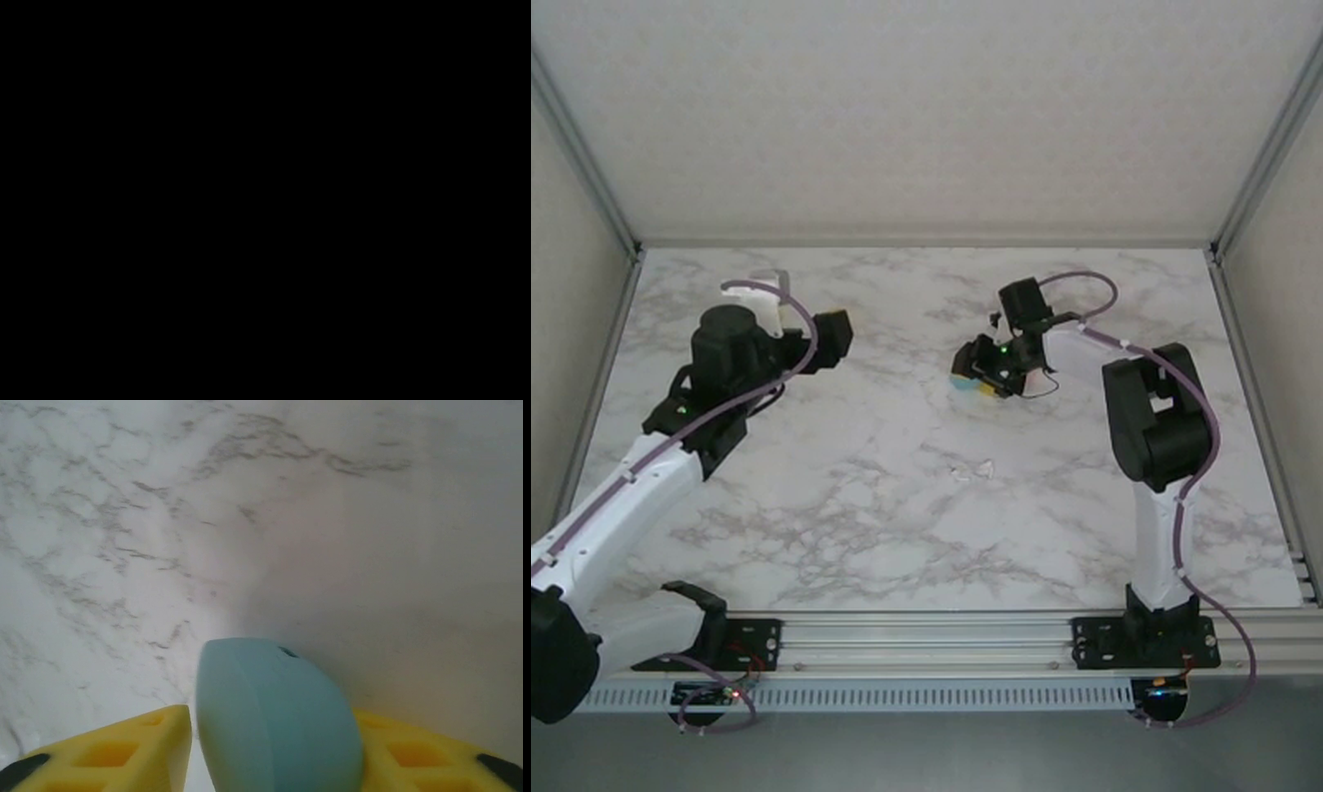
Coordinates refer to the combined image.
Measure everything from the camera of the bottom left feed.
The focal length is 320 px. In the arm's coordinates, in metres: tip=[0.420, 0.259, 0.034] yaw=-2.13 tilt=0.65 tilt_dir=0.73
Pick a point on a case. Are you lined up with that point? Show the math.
Case: pixel (274, 710)
Going straight down, the gripper lands at: (266, 716)
Offset right in the picture ~ 0.014 m
Offset up in the picture ~ 0.018 m
Picture right, in the arm's axes = (cos(yaw), sin(yaw)) = (cos(-2.13), sin(-2.13)) = (-0.531, -0.848)
Picture up, in the arm's axes = (-sin(yaw), cos(yaw)) = (0.848, -0.531)
Move = offset right * picture right + offset up * picture up = 0.014 * (-0.531, -0.848) + 0.018 * (0.848, -0.531) = (0.008, -0.021) m
New position = tip + move = (0.420, 0.259) + (0.008, -0.021) = (0.428, 0.238) m
Distance to move = sqrt(0.008**2 + (-0.021)**2) = 0.022 m
Lined up (within 0.02 m)? 0.022 >= 0.02, so no
